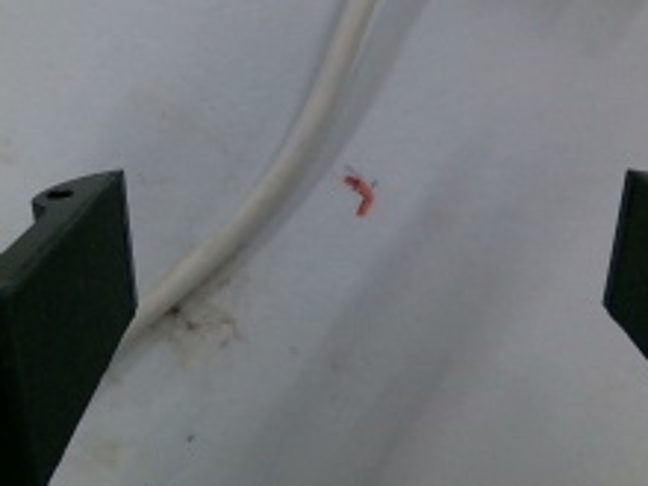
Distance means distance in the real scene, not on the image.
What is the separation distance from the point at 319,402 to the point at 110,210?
86 mm

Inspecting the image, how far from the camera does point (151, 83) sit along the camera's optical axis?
17.3 centimetres

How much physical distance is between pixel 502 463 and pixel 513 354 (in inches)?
1.07

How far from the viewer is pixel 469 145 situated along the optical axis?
0.560 feet

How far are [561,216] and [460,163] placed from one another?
1.16 inches

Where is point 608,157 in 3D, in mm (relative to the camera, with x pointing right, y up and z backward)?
(76, 23, -170)

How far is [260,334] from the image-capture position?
0.167 metres

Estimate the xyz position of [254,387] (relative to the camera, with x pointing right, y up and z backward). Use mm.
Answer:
(-18, -37, -166)

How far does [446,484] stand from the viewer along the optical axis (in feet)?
0.538

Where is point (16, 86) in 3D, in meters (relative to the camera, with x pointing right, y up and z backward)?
(-0.086, 0.043, -0.173)

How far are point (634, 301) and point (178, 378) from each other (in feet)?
0.364

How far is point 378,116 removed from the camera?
0.563 ft

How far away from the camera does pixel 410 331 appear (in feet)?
0.548

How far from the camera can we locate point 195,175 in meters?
0.171

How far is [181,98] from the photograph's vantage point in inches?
6.79

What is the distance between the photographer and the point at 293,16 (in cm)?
17.4

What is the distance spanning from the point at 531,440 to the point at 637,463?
27 mm

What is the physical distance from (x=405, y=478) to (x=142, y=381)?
71 mm
